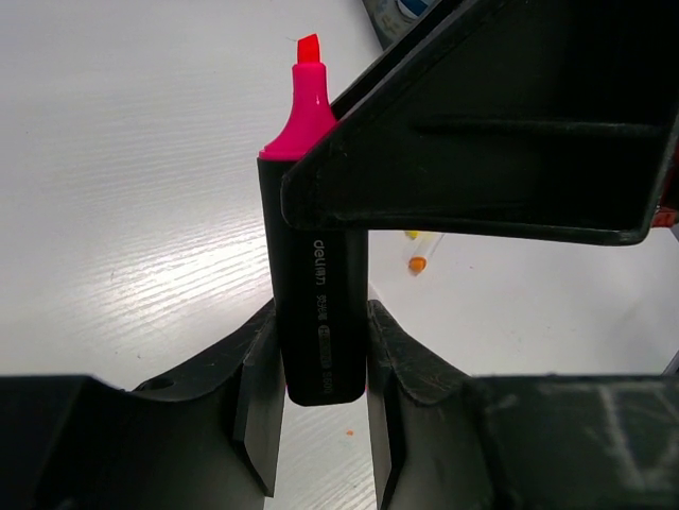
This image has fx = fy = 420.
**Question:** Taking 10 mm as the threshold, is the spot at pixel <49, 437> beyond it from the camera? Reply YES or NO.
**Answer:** YES

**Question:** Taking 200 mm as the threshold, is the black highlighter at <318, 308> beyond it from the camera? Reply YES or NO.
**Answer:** NO

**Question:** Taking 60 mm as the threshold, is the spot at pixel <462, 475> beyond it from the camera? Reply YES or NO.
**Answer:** NO

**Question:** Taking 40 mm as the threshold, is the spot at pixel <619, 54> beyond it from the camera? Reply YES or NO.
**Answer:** YES

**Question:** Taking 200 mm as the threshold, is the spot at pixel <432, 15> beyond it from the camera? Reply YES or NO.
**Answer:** NO

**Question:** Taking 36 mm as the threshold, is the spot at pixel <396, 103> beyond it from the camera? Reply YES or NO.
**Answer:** YES

